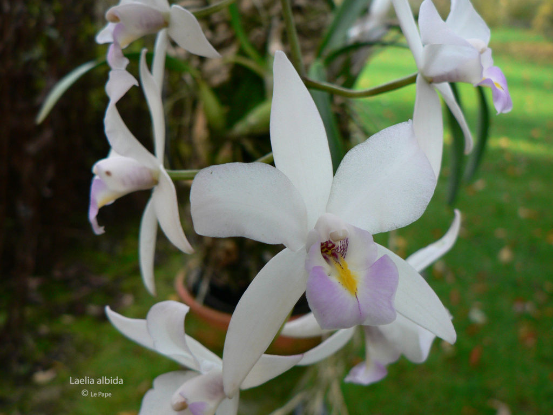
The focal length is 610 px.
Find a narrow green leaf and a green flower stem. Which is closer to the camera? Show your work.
Narrow green leaf: pixel (92, 65), depth ≈ 18.5 cm
Green flower stem: pixel (363, 91), depth ≈ 13.7 cm
Comparison: 13.7 < 18.5
Closer: green flower stem
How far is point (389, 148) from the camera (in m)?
0.10
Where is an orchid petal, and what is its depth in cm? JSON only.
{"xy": [299, 139], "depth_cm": 11.0}
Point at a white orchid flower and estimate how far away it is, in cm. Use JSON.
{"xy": [320, 226], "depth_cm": 10.8}
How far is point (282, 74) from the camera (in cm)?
10.7
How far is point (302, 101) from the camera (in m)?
0.11
